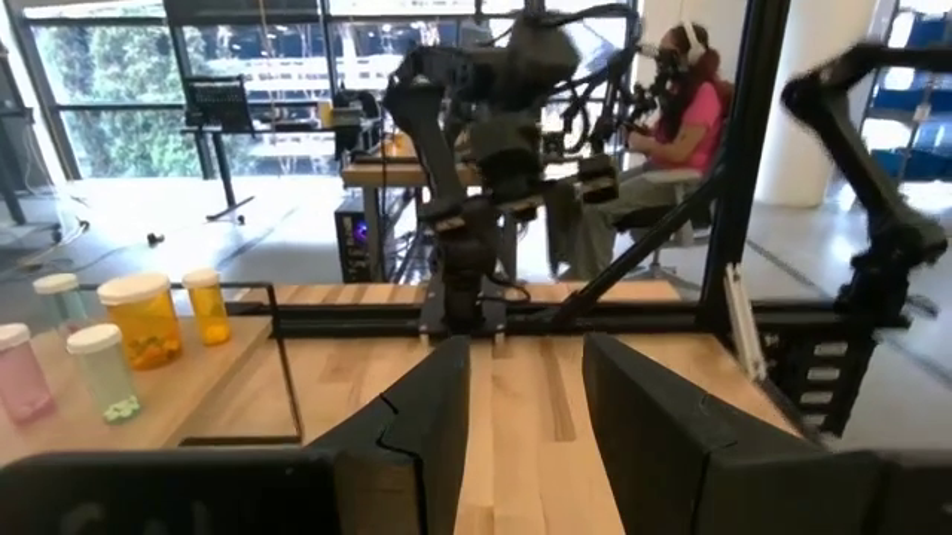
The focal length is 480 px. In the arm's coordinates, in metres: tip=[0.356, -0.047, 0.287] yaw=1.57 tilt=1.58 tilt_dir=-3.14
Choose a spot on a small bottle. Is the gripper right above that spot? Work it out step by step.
Small bottle: pixel (94, 344)
Spot straight below the gripper: below the picture
Gap right in the picture ≈ -0.245 m
Gap up in the picture ≈ 0.159 m
Picture right, in the arm's axes = (cos(yaw), sin(yaw)) = (cos(1.57), sin(1.57)) = (0.001, 1.000)
Picture up, in the arm's axes = (-sin(yaw), cos(yaw)) = (-1.000, 0.001)
Move = gap right × picture right + gap up × picture up = -0.245 × (0.001, 1.000) + 0.159 × (-1.000, 0.001) = (-0.159, -0.245) m
Goal = tip + move = (0.356, -0.047) + (-0.159, -0.245) = (0.197, -0.292) m
Distance to move = √((-0.159)² + (-0.245)²) = 0.292 m
Lined up (within 0.02 m)? 0.292 ≥ 0.02, so no
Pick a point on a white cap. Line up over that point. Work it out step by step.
White cap: pixel (130, 289)
Spot straight below the gripper: below the picture
Gap right in the picture ≈ -0.269 m
Gap up in the picture ≈ 0.229 m
Picture right, in the arm's axes = (cos(yaw), sin(yaw)) = (cos(1.57), sin(1.57)) = (0.001, 1.000)
Picture up, in the arm's axes = (-sin(yaw), cos(yaw)) = (-1.000, 0.001)
Move = gap right × picture right + gap up × picture up = -0.269 × (0.001, 1.000) + 0.229 × (-1.000, 0.001) = (-0.229, -0.269) m
Goal = tip + move = (0.356, -0.047) + (-0.229, -0.269) = (0.127, -0.316) m
Distance to move = √((-0.229)² + (-0.269)²) = 0.353 m
Lined up already (within 0.02 m)? 0.353 ≥ 0.02, so no
